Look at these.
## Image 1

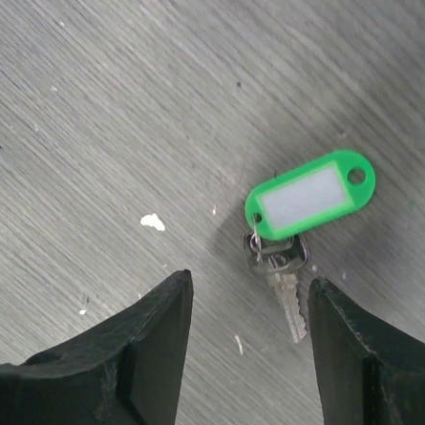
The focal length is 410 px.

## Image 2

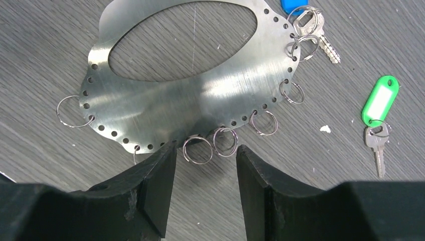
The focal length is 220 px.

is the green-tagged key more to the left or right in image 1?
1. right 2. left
1
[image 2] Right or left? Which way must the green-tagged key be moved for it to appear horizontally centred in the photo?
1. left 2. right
1
